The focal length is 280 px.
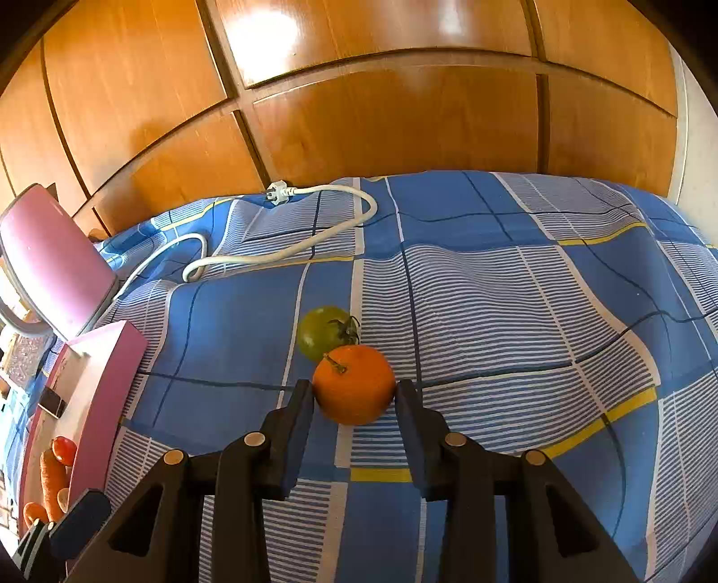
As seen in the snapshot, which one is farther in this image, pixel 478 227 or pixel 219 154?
pixel 219 154

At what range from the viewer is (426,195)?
0.843 feet

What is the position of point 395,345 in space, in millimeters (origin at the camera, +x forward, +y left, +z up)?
(156, -24, -19)

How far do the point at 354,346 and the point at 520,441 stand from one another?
9.3cm

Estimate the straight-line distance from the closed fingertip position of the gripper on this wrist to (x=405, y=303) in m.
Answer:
0.070

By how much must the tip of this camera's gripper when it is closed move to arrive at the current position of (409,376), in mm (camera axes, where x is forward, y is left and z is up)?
(13, -29, 3)

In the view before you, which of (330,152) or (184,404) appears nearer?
(184,404)

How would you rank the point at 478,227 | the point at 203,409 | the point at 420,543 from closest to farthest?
the point at 420,543 < the point at 203,409 < the point at 478,227

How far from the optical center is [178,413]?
150 mm

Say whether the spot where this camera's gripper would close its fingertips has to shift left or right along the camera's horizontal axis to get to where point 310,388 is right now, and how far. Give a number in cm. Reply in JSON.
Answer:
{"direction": "left", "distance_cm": 2.0}

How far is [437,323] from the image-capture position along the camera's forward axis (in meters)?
0.159

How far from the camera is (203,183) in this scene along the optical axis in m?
0.334

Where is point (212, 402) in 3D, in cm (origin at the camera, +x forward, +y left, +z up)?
(15.3, 9.0, -5.7)

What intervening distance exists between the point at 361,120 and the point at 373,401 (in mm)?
315

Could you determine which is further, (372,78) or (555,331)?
(372,78)

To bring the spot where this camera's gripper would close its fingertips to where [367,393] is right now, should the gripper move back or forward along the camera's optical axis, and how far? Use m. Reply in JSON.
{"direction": "back", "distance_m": 0.019}

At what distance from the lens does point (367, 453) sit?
0.389ft

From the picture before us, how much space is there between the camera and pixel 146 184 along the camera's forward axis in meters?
0.322

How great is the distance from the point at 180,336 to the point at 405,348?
7.07 inches

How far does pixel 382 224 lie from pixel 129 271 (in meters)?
0.408

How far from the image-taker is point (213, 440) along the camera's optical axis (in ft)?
0.442

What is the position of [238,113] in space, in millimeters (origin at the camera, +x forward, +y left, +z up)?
(266, 149, 259)

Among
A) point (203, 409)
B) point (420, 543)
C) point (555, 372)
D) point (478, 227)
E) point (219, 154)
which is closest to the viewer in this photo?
point (420, 543)

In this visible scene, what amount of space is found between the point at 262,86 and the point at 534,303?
368 mm

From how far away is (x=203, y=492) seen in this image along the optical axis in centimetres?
6.3

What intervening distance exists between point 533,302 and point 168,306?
0.963 ft

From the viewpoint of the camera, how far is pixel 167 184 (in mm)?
328
